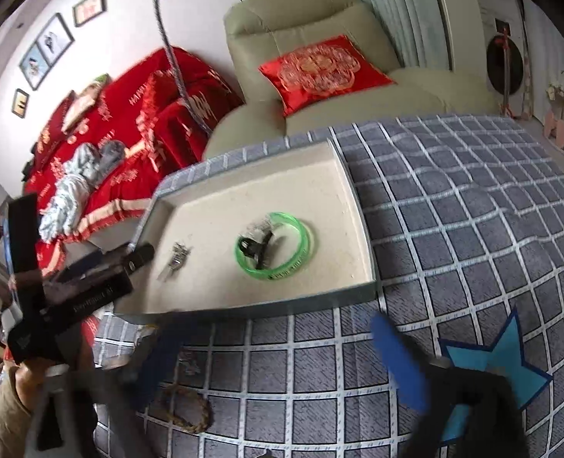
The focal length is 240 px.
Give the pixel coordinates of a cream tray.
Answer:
(345,185)

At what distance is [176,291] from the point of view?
0.255 metres

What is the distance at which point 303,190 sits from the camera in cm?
29.4

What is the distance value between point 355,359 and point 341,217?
0.144m

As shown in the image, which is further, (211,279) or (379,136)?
(379,136)

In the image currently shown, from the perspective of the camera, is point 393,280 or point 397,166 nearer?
point 393,280

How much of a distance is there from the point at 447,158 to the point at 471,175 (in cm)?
4.3

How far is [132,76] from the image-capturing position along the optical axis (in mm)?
1054

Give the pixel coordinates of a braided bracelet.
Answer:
(187, 408)

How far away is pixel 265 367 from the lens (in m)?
0.172

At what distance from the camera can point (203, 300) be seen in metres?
0.233

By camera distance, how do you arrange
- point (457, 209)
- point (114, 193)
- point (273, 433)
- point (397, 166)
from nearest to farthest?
point (273, 433) → point (457, 209) → point (397, 166) → point (114, 193)

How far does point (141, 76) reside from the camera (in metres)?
1.066

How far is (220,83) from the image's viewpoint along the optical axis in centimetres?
122.0

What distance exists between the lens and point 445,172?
9.33 inches

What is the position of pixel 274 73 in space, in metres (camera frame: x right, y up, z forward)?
(-0.025, 0.636, 0.818)

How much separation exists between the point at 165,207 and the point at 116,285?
0.259m

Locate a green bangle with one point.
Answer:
[302, 249]

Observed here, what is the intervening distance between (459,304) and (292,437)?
0.558ft

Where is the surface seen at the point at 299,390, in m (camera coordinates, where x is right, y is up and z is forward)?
(0.015, -0.123, 0.151)
